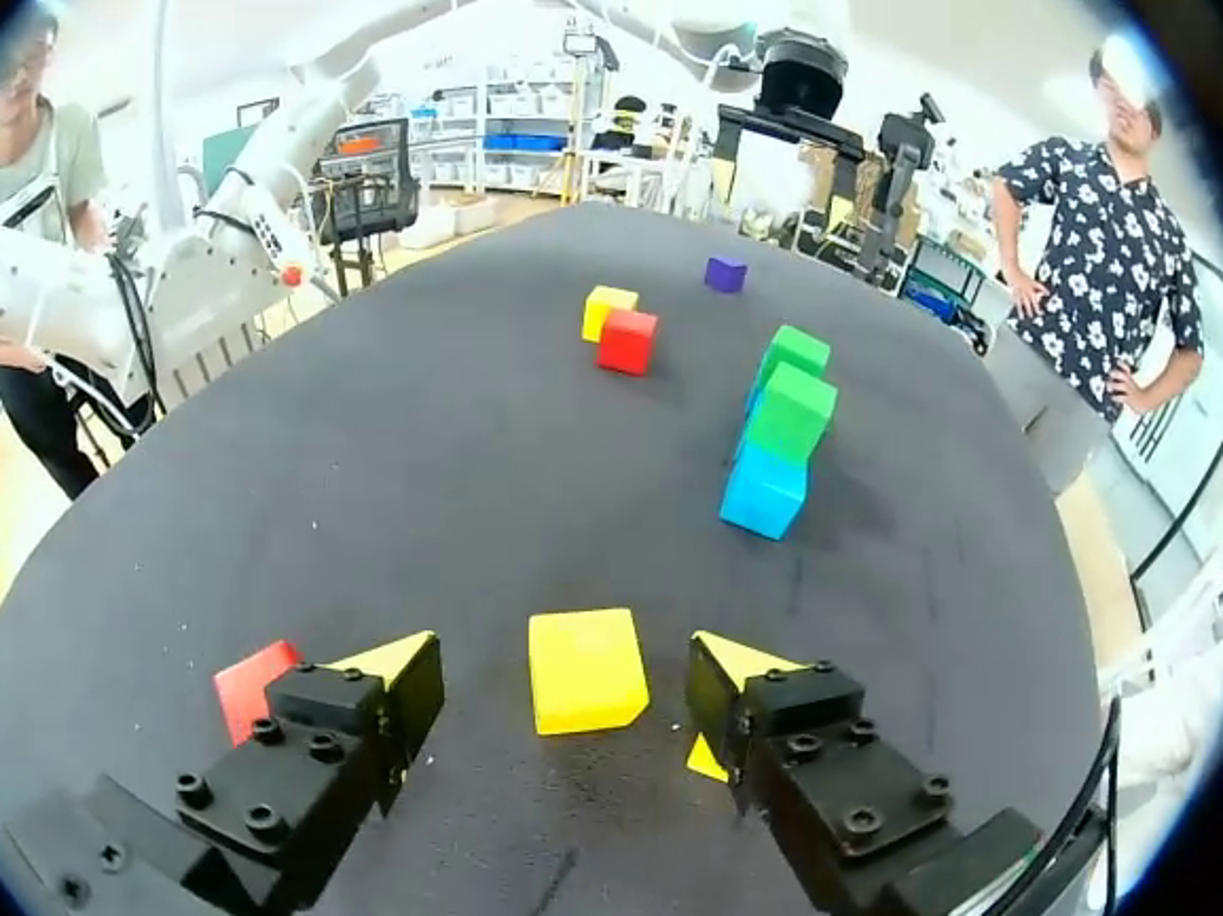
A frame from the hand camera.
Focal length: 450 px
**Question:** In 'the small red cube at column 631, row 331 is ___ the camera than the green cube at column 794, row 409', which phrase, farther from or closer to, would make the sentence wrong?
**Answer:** closer to

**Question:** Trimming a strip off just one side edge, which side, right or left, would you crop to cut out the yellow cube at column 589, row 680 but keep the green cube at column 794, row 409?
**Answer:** left

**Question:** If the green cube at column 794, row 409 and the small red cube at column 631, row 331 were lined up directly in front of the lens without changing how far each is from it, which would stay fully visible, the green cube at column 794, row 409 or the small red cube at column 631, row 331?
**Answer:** the green cube

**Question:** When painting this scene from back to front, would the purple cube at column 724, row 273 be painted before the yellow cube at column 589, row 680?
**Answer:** yes

